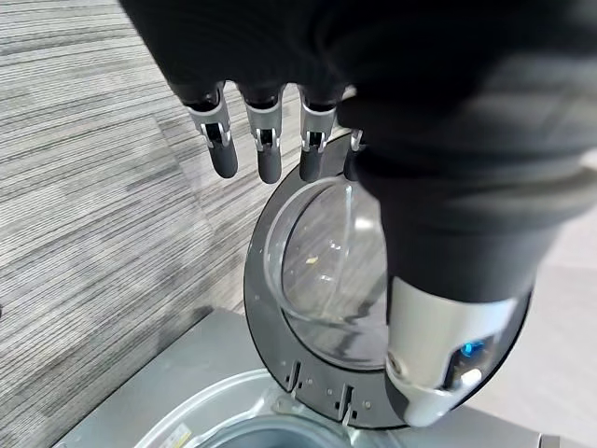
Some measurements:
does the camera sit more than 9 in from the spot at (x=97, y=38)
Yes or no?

Yes.

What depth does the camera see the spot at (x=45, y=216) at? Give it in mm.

The camera is 506 mm from the spot at (x=45, y=216).

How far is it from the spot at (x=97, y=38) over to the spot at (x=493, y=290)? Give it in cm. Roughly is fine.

Best guess: 75 cm.

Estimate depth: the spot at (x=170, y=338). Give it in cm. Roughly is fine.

Depth: 68 cm.

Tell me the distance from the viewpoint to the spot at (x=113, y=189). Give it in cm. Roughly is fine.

Looks like 58 cm.

